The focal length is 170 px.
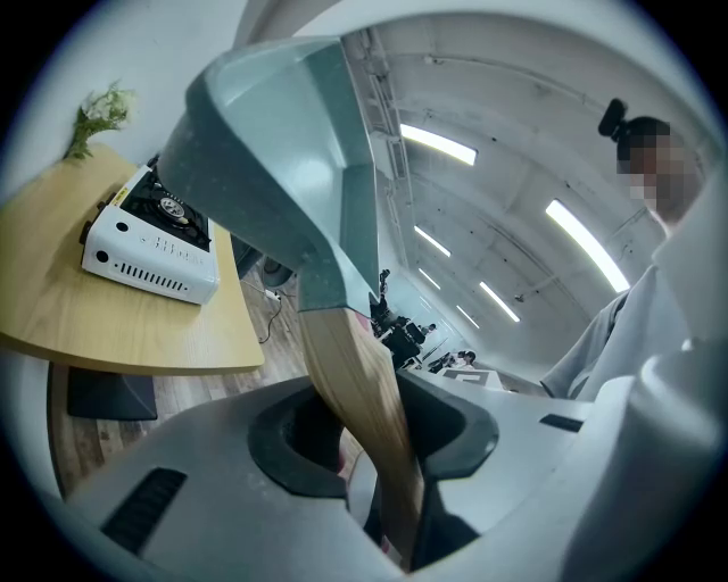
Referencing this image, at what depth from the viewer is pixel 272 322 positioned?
5.464 feet

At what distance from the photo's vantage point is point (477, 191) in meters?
2.468

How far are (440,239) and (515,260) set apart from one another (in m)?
2.457

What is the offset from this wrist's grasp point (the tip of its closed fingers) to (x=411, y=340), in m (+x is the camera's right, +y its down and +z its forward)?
(0.594, 0.650, 2.123)

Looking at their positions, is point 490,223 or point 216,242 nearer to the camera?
point 216,242

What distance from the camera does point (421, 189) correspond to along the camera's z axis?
3.972 metres

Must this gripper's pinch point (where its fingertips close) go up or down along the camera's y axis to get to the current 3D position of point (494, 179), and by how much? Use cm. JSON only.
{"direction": "up", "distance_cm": 172.5}

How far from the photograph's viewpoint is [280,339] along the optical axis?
158.4 centimetres

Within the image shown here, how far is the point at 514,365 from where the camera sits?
443.7cm

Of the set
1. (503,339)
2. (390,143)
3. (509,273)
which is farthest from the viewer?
(503,339)

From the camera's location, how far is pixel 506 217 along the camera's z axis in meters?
2.320

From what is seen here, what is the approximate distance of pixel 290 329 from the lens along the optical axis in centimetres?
182.7

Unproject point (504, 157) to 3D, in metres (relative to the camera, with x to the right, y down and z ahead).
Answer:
(1.816, -1.739, 1.559)

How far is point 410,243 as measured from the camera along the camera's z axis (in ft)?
19.976

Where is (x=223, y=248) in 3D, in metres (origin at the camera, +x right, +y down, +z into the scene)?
(-0.492, -0.139, 0.481)

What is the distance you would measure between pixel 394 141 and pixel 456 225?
2.545 meters

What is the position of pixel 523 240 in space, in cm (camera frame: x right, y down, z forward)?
(267.9, -82.7, 226.8)

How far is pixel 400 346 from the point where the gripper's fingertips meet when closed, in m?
2.390

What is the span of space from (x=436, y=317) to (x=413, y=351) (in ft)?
13.838

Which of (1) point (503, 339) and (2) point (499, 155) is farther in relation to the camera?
(1) point (503, 339)

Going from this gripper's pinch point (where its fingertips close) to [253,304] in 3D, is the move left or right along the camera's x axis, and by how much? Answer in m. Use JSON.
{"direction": "left", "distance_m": 1.196}

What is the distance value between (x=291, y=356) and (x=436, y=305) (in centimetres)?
566.4

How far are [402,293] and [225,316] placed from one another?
629.9 cm

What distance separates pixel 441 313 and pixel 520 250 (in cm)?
397.0

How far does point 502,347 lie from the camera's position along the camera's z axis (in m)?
4.893

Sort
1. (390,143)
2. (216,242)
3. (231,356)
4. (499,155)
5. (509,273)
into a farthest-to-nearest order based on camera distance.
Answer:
1. (509,273)
2. (390,143)
3. (499,155)
4. (216,242)
5. (231,356)

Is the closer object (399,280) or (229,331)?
(229,331)
